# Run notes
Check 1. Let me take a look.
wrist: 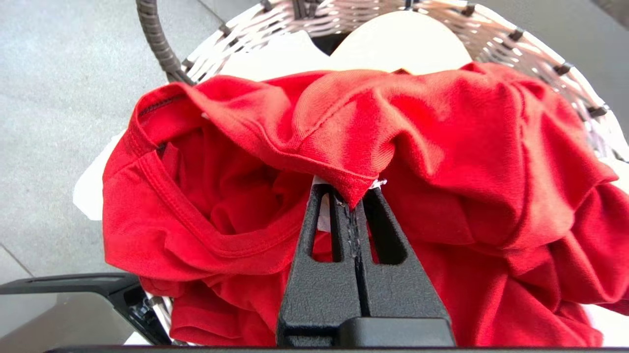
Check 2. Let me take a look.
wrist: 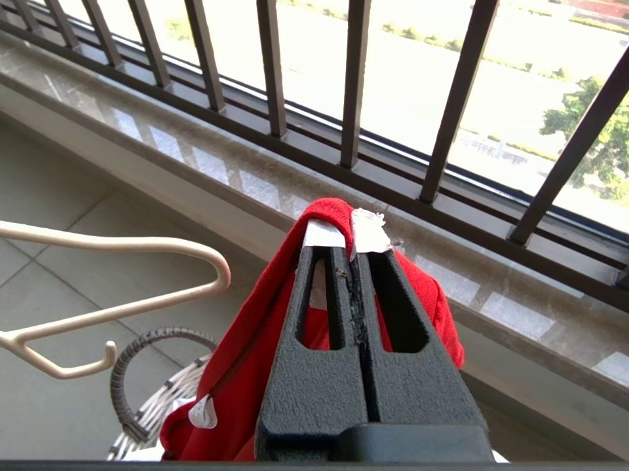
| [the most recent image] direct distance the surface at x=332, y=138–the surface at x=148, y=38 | 36.7 cm |
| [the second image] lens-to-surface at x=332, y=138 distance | 69.4 cm |
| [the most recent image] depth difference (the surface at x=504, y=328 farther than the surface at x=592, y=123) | 11.4 cm |
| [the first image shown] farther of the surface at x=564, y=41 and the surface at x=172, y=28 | The surface at x=172, y=28 |
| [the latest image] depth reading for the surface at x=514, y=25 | 44.8 cm |
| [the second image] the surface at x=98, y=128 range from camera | 86.7 cm |
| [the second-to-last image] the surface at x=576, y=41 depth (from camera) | 38.2 cm |
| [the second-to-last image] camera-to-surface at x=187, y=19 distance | 62.9 cm |
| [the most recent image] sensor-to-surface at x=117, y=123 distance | 83.7 cm |
